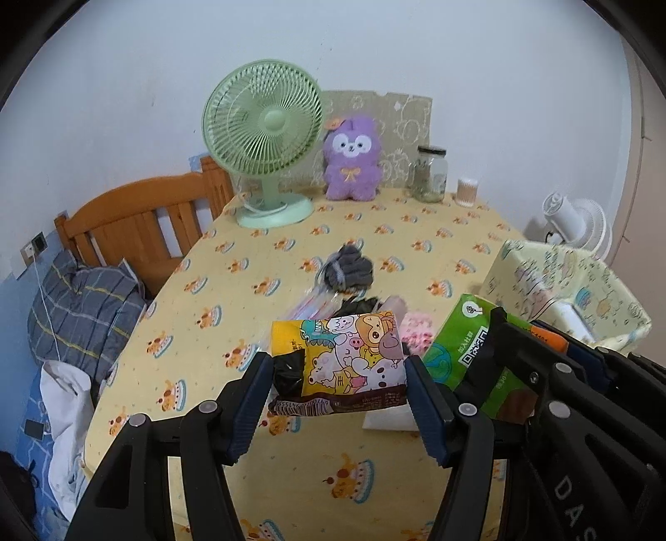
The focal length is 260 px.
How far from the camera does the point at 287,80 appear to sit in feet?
1.004

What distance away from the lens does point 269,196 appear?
509 mm

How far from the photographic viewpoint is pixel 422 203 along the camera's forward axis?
1.899 ft

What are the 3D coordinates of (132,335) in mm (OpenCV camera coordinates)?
(-277, 61, 264)

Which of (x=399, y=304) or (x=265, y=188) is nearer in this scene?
(x=399, y=304)

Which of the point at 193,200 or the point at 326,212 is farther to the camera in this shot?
the point at 193,200

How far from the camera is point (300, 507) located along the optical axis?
0.136m

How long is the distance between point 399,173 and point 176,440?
2.409ft

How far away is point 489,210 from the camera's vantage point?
56.8 centimetres

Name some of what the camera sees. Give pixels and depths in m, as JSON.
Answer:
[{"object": "yellow tablecloth", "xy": [208, 300], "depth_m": 0.319}, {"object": "cartoon tissue pack", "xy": [339, 362], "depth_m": 0.121}, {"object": "green tissue pack", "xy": [457, 346], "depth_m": 0.121}]

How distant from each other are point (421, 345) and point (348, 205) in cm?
42.4

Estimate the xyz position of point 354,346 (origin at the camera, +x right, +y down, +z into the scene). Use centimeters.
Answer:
(0.9, 2.8, 12.5)

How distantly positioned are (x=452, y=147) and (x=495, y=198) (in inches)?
9.09

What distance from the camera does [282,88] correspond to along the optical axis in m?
0.311

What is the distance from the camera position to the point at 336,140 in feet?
1.757

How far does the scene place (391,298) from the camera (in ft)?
0.782

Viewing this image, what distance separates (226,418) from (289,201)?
21.05 inches

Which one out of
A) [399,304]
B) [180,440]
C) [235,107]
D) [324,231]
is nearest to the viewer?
[180,440]
